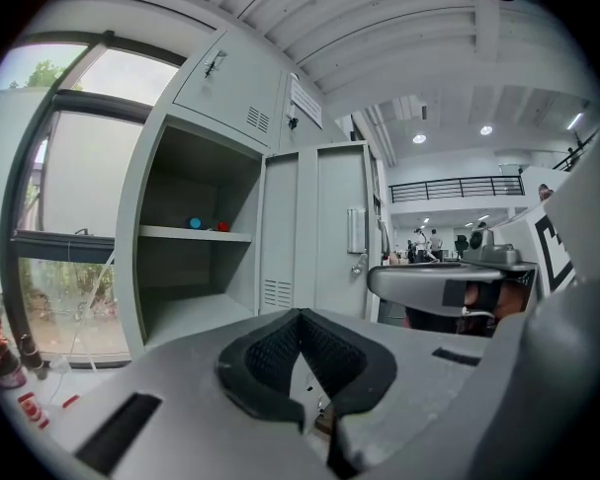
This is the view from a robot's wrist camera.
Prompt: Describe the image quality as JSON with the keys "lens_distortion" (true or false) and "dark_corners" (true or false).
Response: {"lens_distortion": true, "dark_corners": true}

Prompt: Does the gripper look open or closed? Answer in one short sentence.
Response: The gripper looks closed, with its black fingertips meeting.

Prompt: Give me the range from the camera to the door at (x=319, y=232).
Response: Roughly 12.4 inches.

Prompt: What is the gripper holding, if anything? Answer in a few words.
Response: Nothing

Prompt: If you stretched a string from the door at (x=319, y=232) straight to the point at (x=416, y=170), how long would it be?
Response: Close to 292.1 inches.

